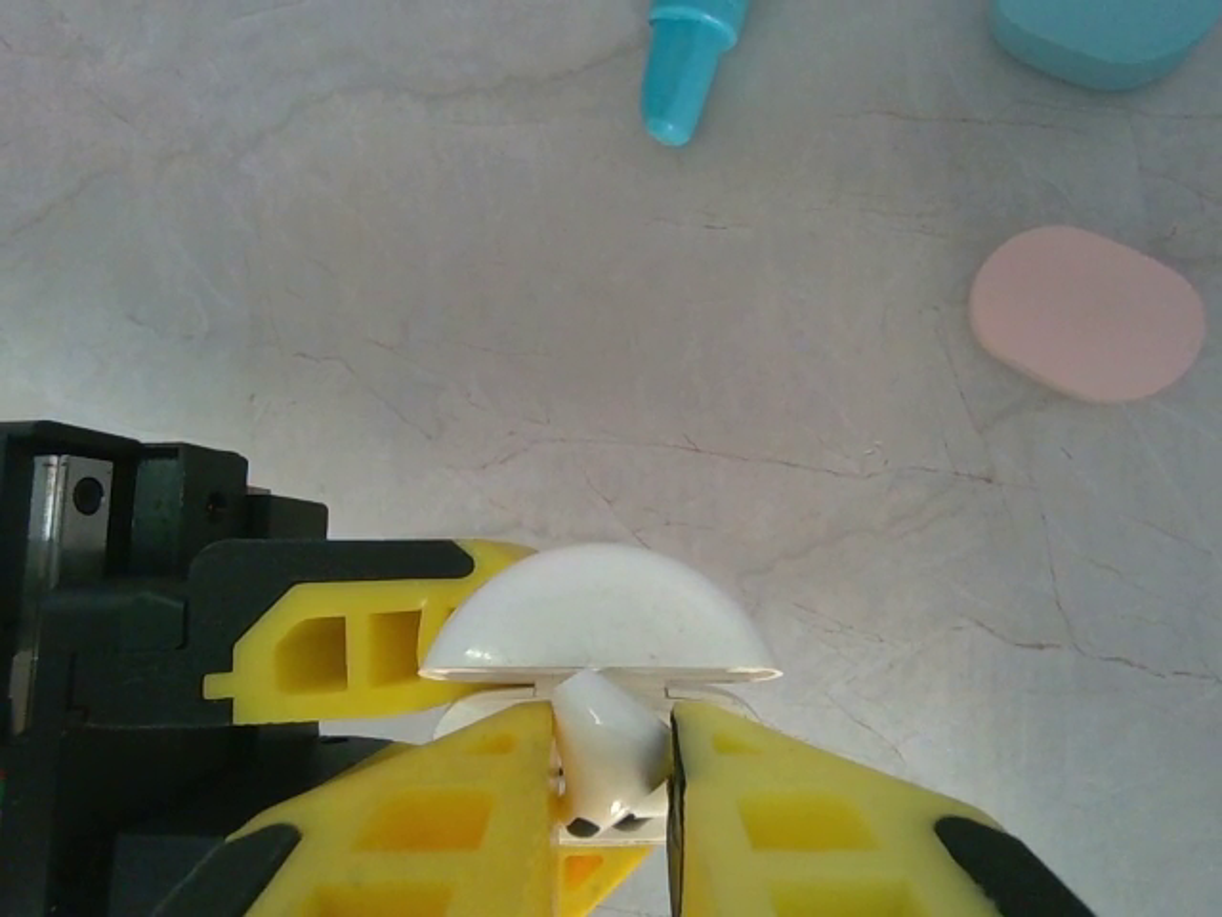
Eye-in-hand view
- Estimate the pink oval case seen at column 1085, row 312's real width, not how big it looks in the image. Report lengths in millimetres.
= 42
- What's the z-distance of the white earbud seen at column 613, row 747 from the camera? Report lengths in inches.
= 3.4
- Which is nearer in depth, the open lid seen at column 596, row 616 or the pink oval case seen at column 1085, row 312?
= open lid
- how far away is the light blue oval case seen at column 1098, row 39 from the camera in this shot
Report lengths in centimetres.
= 20.6
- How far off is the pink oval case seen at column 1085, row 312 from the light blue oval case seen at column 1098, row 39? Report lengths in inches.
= 3.0
